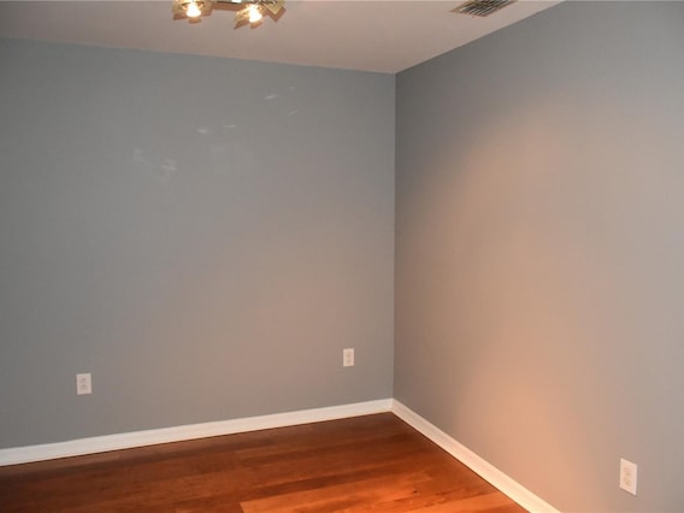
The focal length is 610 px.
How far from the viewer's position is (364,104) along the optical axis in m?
3.92

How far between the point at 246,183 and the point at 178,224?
0.47 meters

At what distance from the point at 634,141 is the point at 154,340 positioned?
2.69m

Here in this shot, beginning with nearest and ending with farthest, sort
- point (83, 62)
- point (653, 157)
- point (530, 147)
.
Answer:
point (653, 157) < point (530, 147) < point (83, 62)

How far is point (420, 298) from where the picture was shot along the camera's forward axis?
3.75 metres

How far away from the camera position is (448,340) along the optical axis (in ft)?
11.4

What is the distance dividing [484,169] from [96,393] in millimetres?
2457

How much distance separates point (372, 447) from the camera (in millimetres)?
3520

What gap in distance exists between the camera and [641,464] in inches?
88.0

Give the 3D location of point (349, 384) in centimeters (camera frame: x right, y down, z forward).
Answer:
(5, 85, 402)

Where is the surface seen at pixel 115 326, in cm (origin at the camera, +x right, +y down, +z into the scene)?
(-128, 40, 346)

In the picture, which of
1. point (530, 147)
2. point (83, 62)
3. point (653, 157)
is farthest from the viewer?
point (83, 62)

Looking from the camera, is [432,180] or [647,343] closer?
[647,343]

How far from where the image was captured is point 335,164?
387 cm

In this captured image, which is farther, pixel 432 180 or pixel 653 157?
pixel 432 180

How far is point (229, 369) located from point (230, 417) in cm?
30

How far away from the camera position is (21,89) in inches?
126

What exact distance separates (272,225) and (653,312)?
2.25m

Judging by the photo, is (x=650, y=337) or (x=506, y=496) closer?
(x=650, y=337)

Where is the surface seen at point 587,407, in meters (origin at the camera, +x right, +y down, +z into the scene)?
(1.01, 0.62, 2.49)

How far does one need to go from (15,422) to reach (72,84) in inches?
72.3

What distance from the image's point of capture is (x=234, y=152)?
3.64 metres

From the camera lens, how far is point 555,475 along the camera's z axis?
266cm
